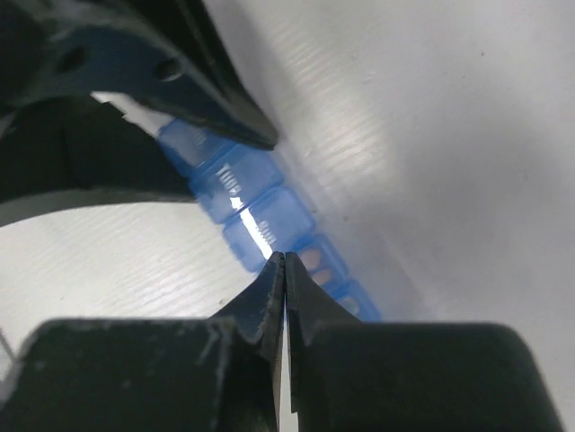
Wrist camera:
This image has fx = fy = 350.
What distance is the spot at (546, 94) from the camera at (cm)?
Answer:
14.4 centimetres
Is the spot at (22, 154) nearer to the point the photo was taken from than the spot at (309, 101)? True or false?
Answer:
true
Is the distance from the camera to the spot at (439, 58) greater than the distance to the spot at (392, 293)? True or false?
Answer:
false
